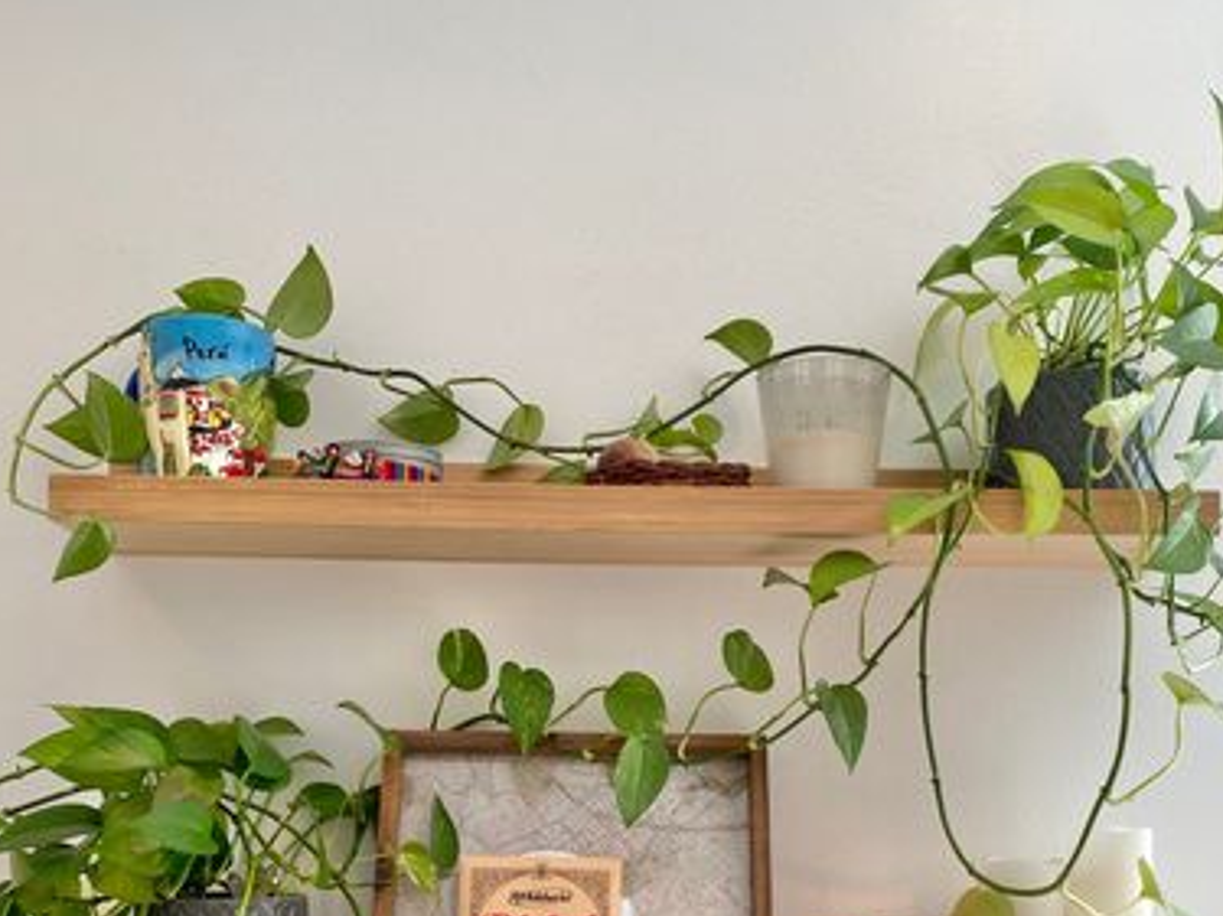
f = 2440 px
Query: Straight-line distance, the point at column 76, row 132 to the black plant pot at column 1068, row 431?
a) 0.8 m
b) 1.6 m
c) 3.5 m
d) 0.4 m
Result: a)
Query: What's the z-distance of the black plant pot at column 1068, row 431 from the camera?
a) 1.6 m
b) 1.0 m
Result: a)
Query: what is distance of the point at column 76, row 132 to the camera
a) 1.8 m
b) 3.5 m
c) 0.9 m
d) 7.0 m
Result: a)
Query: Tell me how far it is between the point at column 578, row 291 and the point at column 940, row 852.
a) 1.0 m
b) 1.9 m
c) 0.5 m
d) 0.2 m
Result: c)
